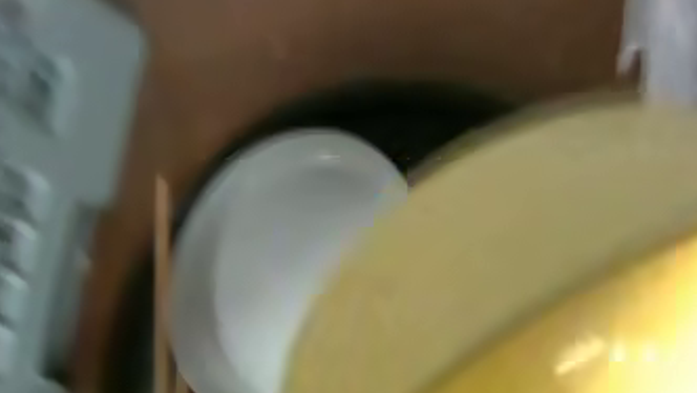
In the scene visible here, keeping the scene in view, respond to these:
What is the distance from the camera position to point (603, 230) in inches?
2.81

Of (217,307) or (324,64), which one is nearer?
(217,307)

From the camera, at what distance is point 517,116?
396 millimetres

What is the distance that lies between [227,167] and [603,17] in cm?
24.0

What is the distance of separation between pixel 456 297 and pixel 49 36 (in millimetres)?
527

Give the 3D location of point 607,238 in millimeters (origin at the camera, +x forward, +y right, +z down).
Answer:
(70, 25, 4)

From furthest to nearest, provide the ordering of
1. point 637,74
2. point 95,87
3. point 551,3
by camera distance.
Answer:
point 95,87, point 551,3, point 637,74

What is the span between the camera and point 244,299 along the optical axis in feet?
1.463

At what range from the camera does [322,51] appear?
492mm

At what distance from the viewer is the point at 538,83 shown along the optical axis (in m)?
0.399

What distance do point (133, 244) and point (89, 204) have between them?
0.055 m

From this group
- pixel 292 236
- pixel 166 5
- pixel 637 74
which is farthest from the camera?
pixel 166 5

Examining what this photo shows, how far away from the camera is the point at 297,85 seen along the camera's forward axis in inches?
19.42

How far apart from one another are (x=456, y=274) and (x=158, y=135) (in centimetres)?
50.8

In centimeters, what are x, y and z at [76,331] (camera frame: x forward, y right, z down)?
(53.1, -22.4, 11.0)

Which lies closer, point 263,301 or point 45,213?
point 263,301

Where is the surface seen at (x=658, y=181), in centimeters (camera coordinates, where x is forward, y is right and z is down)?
(7.6, 3.2, -0.1)

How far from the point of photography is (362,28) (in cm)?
48.0

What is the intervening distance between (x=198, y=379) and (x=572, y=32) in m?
0.301

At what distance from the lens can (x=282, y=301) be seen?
429mm

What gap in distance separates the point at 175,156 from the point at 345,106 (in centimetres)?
16.5

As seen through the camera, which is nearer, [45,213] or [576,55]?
[576,55]

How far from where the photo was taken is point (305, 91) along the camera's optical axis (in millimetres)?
487
